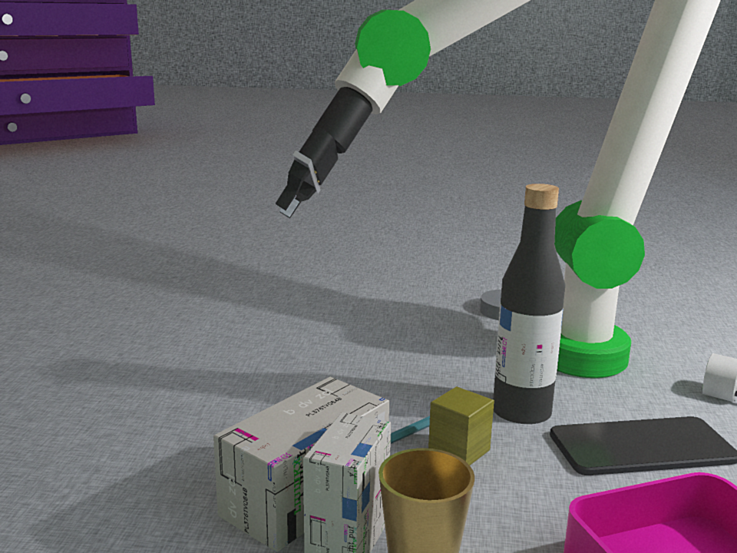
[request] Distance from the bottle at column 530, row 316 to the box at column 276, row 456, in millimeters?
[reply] 288 mm
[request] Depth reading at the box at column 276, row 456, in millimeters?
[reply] 570 mm
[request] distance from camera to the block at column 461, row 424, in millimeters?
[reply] 680 mm
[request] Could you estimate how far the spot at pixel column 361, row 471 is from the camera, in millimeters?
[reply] 537 mm
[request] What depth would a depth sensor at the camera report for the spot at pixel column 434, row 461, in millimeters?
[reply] 567 mm
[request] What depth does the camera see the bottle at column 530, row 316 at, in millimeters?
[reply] 730 mm
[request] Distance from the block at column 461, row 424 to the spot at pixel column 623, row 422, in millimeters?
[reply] 184 mm
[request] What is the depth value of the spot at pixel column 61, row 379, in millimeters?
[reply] 841 mm
